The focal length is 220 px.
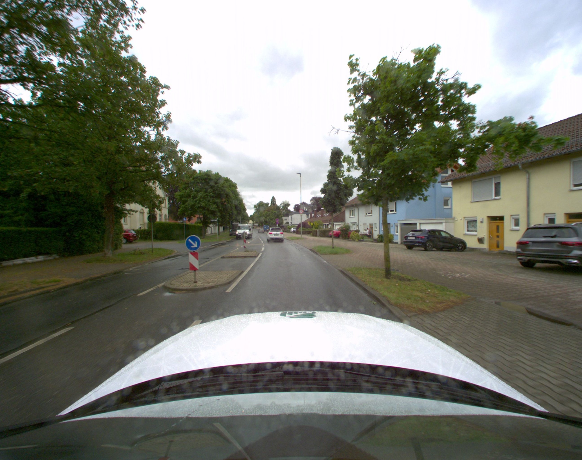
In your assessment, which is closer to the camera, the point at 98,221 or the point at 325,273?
the point at 325,273

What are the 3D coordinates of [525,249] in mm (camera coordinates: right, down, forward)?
(8388, 741, 7920)

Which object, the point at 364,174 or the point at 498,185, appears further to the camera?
the point at 498,185

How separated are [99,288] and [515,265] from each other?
47.1ft

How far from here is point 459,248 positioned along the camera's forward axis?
14440 millimetres

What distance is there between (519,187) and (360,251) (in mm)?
10388

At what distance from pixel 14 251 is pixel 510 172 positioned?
89.1 ft

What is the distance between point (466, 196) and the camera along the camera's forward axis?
1658 centimetres

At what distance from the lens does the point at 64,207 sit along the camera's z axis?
1294cm

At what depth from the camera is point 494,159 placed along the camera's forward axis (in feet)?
20.2

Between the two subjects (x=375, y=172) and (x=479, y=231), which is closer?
(x=375, y=172)

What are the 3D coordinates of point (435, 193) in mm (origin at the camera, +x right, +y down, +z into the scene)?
(15225, -3816, 23704)

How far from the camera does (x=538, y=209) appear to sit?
1245cm

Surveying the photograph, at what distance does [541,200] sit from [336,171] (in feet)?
44.4

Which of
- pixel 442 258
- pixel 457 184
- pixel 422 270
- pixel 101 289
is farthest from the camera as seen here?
pixel 457 184

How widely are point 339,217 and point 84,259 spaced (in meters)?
40.5

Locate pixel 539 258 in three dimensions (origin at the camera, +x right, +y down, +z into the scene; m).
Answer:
(8.49, 1.01, 7.58)

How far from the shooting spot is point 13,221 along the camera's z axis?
1070 centimetres

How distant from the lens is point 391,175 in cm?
585

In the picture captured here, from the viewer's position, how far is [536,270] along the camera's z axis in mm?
7510

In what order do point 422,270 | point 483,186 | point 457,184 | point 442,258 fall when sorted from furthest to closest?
point 457,184 → point 483,186 → point 442,258 → point 422,270

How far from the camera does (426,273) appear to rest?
780 cm

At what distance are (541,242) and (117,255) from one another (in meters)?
19.0
